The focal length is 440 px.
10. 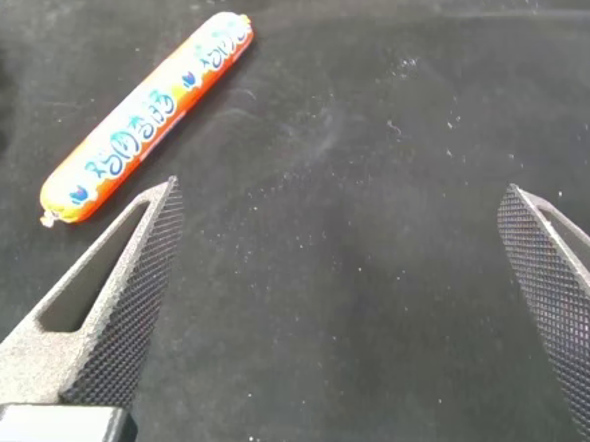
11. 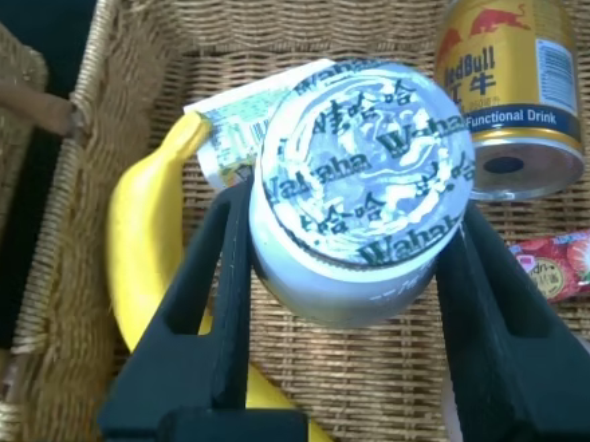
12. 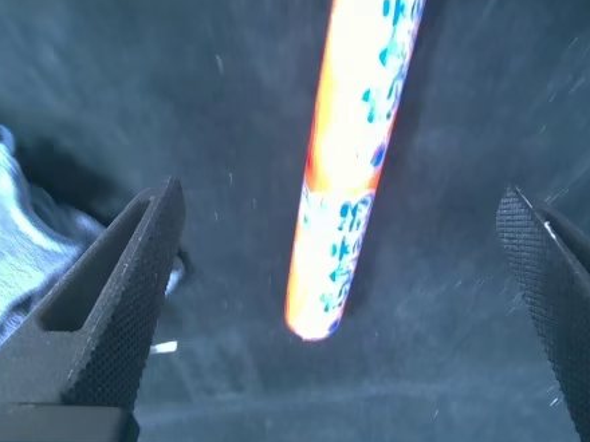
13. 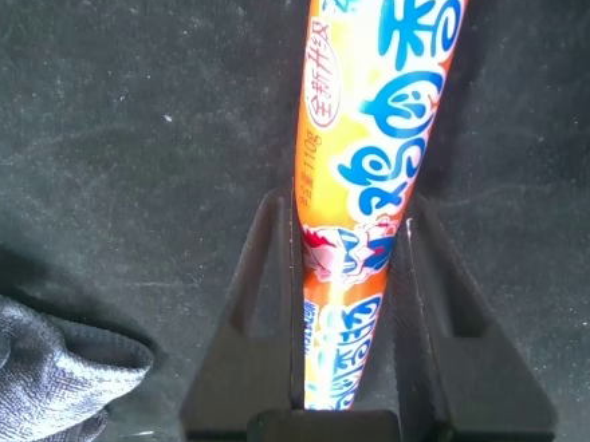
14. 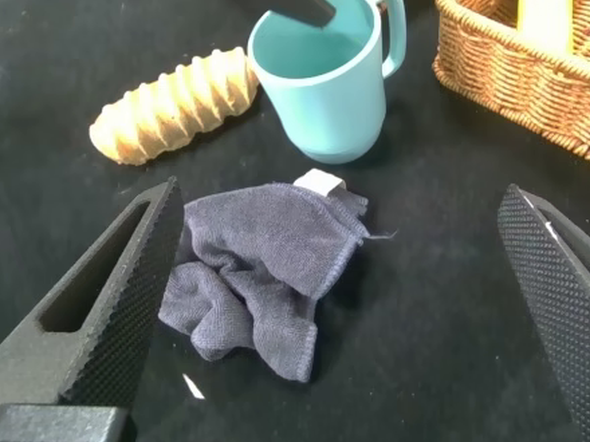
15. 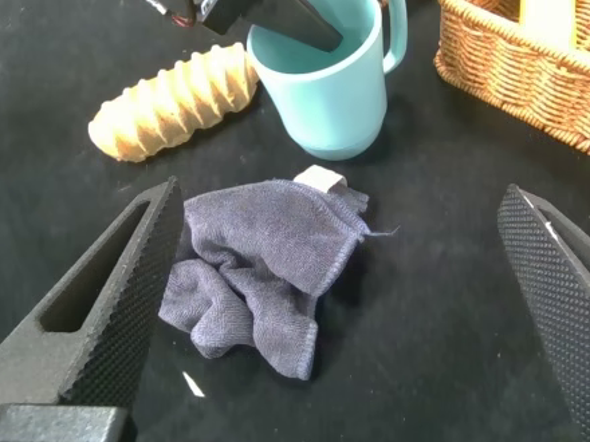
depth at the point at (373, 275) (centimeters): 27.0
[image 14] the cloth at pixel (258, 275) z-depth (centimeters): 26.1
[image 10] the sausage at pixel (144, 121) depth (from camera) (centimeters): 24.1
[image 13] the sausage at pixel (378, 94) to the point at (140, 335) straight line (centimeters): 12.8
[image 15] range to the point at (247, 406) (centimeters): 25.7
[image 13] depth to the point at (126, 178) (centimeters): 11.7
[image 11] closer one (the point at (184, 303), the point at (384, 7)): point at (184, 303)
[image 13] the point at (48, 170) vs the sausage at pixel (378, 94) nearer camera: sausage at pixel (378, 94)
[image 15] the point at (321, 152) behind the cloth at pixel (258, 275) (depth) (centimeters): 4.6
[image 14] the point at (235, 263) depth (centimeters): 26.3
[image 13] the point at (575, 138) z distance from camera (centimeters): 9.4
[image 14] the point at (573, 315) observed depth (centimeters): 8.7
